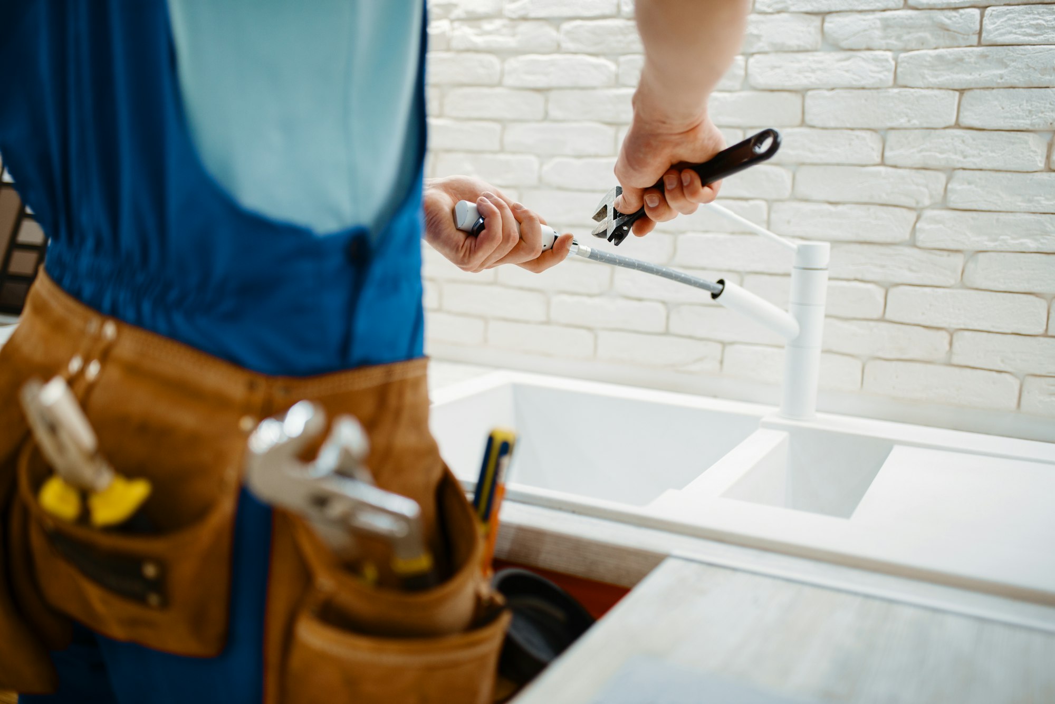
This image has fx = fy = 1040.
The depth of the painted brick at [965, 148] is 127.4 centimetres.
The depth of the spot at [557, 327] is 156.6 centimetres.
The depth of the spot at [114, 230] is 73.3 centimetres.
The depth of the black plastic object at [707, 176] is 104.1 centimetres.
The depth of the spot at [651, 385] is 151.6 centimetres.
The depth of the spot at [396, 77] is 71.9 centimetres.
